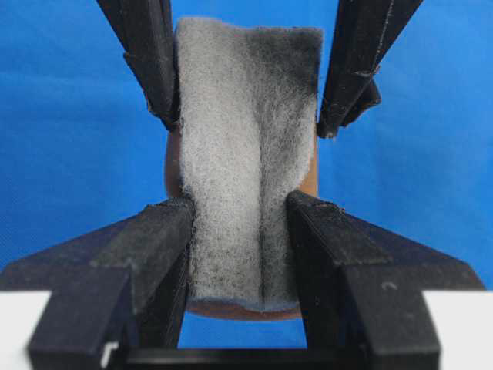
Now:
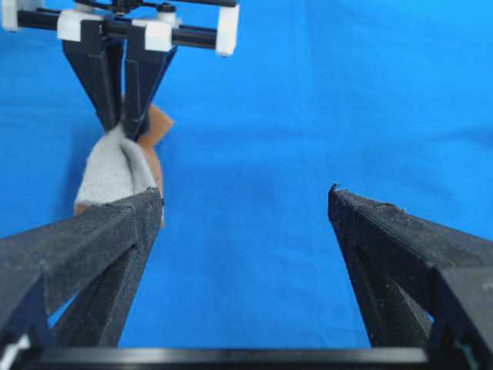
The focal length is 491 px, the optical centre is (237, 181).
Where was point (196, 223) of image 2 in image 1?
hidden
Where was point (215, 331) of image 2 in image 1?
out of view
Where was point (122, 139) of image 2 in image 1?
moved
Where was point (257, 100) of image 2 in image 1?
hidden
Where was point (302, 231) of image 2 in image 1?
hidden
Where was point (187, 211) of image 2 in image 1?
hidden
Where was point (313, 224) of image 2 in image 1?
hidden
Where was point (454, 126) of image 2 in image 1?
out of view
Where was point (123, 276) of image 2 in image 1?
on the gripper
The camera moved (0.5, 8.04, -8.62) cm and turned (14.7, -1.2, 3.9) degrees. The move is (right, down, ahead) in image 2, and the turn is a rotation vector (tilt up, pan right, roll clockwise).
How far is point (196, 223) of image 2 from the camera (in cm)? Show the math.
Match in image 1: hidden, so can't triangulate
Estimated depth: about 33.1 cm
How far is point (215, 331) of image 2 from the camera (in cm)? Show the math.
Match in image 1: out of view, so can't triangulate
Estimated depth: about 29.5 cm
